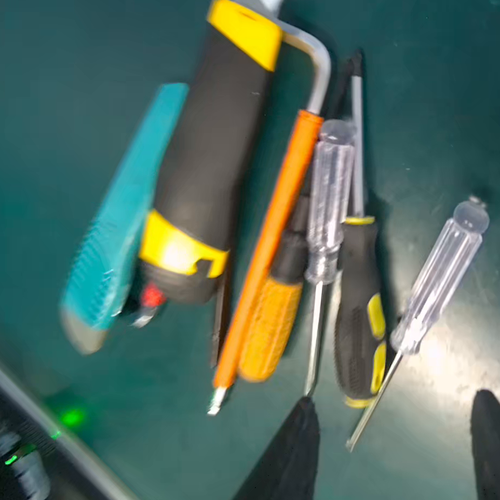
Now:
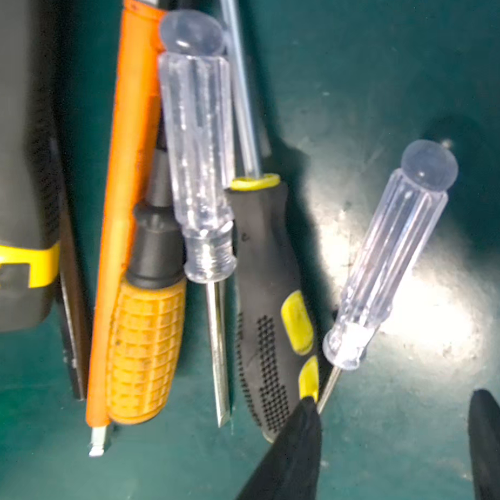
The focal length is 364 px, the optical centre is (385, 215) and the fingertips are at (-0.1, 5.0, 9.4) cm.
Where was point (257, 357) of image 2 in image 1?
[349, 334]
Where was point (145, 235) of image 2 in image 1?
[287, 247]
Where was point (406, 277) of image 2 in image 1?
[451, 293]
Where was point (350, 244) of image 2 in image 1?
[414, 267]
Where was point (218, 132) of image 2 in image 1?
[344, 188]
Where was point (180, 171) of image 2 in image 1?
[317, 210]
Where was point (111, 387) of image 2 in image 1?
[245, 351]
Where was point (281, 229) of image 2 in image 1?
[372, 252]
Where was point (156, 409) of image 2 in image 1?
[269, 373]
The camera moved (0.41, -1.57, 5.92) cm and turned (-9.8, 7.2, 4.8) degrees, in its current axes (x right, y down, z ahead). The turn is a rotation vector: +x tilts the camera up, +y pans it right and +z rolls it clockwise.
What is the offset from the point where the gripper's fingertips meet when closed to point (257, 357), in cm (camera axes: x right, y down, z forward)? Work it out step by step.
Same point in image 1: (349, 334)
Lens distortion: small
With the camera's turn undone = (349, 334) rotated by (9.8, -7.2, -4.8) degrees = (312, 274)
Shift in y = 274 - 357 = -83 px
Pixels from centre = 274 - 215 = 59 px
Depth = (focal length × move down - pixels from centre × move ahead) / shift = (364 × (-1.57) - 59 × 5.92) / (-83) = (-571.48 - 349.28) / (-83) = -920.76 / (-83) = 11.1 cm
Right of the camera ≈ -3.9 cm
Down from the camera ≈ 4.1 cm
From the fingertips = (right, down, depth) - fingertips = (-3.9, 4.1, 11.1) - (-0.1, 5.0, 9.4) = (-3.8, -0.9, 1.7) cm
Between the fingers? no
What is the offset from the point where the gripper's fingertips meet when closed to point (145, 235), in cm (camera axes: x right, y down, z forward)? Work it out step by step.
Same point in image 1: (287, 247)
Lens distortion: small
With the camera's turn undone = (287, 247) rotated by (9.8, -7.2, -4.8) degrees = (237, 195)
Shift in x = 237 - 145 = 92 px
Pixels from centre = 237 - 385 = -148 px
Depth = (focal length × move right - pixels from centre × move ahead) / shift = (364 × 0.41 - (-148) × 5.92) / 92 = (149.24 - (-876.16)) / 92 = 1025.4 / 92 = 11.1 cm
Right of the camera = (x - centre x) × depth / focal length = (145 - 385) × 11.1 / 364 = -7.3 cm
Down from the camera = (y - centre y) × depth / focal length = (235 - 215) × 11.1 / 364 = 0.6 cm
From the fingertips = (right, down, depth) - fingertips = (-7.3, 0.6, 11.1) - (-0.1, 5.0, 9.4) = (-7.2, -4.4, 1.7) cm
Between the fingers? no
